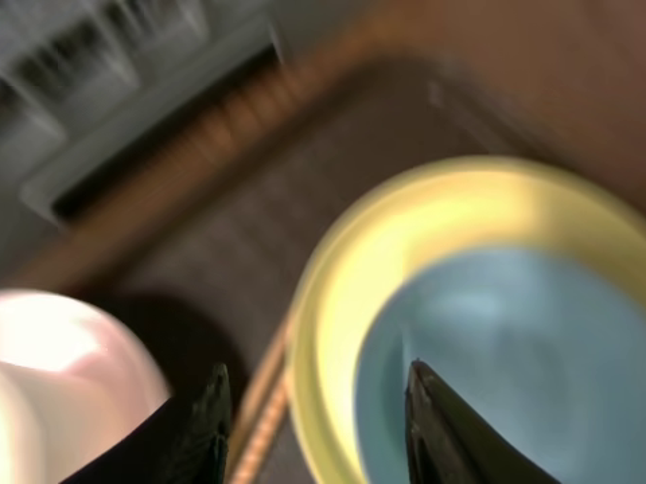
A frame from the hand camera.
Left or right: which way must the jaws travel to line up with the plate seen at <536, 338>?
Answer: Right
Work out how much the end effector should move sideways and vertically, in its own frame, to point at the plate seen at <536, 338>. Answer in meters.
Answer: Right: 0.110 m, down: 0.061 m
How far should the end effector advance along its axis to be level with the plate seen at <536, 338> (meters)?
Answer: Approx. 0.103 m
